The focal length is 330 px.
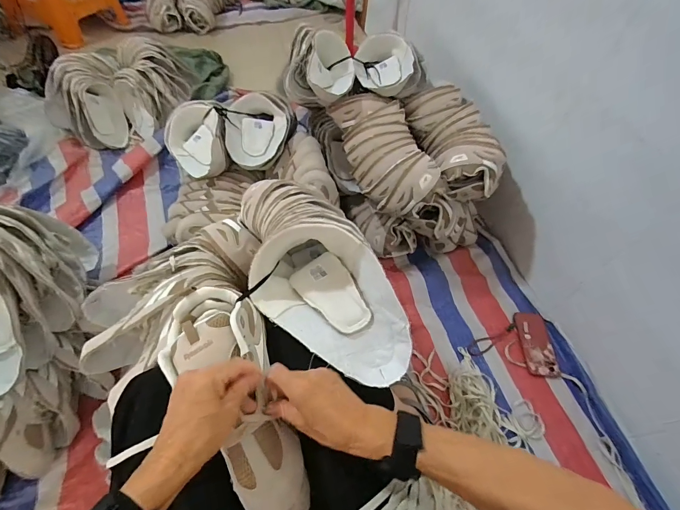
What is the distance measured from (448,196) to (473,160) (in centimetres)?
10.1

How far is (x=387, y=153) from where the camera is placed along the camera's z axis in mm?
736

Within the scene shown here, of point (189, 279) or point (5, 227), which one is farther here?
point (5, 227)

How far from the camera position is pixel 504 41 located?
0.902 meters

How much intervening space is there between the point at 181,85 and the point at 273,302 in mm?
1079

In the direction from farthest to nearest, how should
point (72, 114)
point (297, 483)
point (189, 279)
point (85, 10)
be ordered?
point (85, 10)
point (72, 114)
point (189, 279)
point (297, 483)

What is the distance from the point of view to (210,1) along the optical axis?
165.2 centimetres

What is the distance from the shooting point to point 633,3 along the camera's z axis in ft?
1.872

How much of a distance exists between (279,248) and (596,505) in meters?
0.402

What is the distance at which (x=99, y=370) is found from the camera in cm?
52.3

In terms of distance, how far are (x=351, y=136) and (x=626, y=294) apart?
68.4 centimetres

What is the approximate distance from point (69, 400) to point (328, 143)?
82.3 cm

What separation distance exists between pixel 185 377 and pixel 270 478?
13.8cm

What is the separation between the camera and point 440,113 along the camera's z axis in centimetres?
82.9

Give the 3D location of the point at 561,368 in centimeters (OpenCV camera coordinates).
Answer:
(52.6, 26.9, 78.2)

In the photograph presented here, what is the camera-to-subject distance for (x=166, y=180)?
1.018 m

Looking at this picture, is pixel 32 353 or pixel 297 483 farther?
pixel 32 353

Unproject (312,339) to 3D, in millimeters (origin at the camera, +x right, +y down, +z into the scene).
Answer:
(-37, 112, 436)

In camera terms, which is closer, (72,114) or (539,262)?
(539,262)

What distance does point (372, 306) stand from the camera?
1.574 feet

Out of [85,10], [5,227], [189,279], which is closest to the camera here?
[189,279]

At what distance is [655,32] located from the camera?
52.2 centimetres

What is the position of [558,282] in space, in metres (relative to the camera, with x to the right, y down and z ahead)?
(0.568, 0.071, 0.857)
